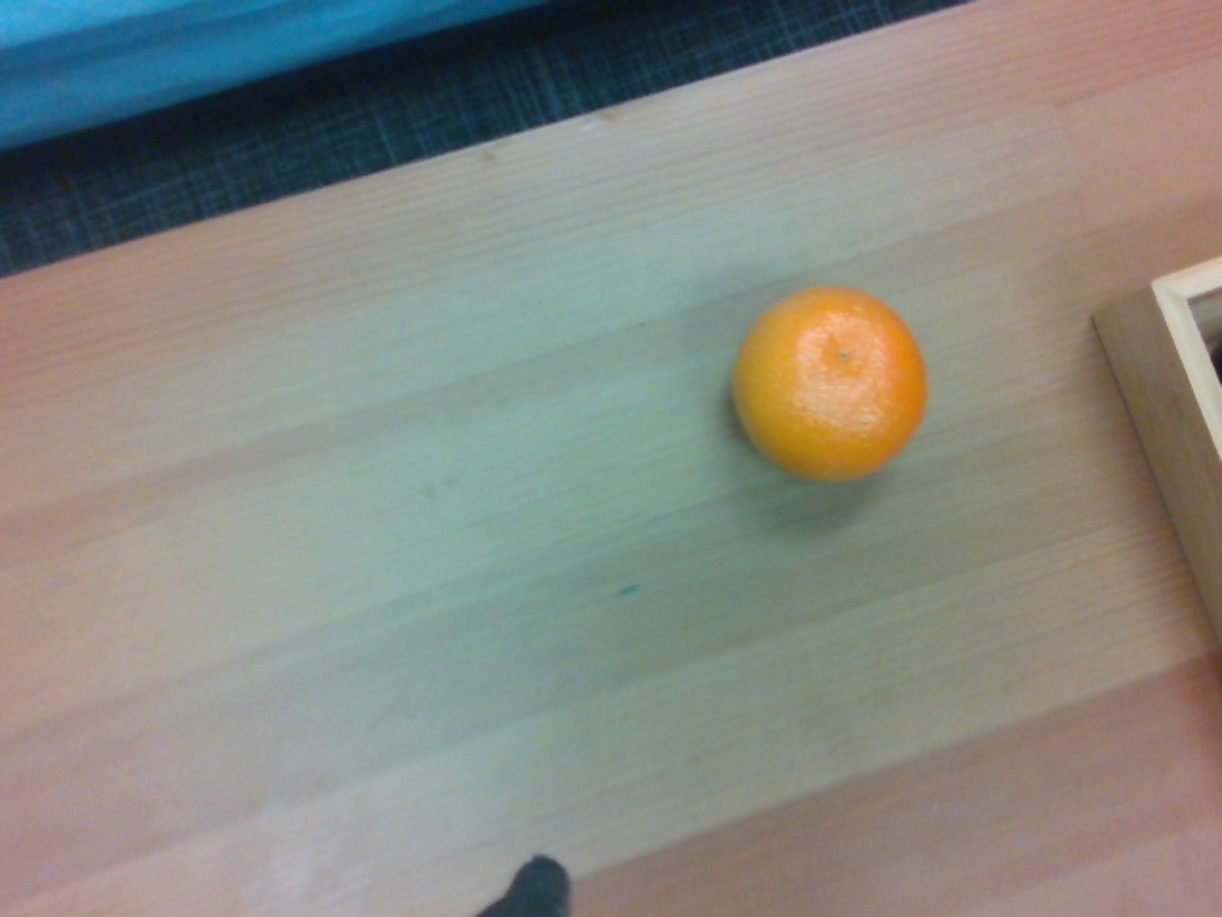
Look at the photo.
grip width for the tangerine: 5.1 cm.
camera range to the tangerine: 30.2 cm.
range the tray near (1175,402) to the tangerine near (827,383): 9.8 cm.
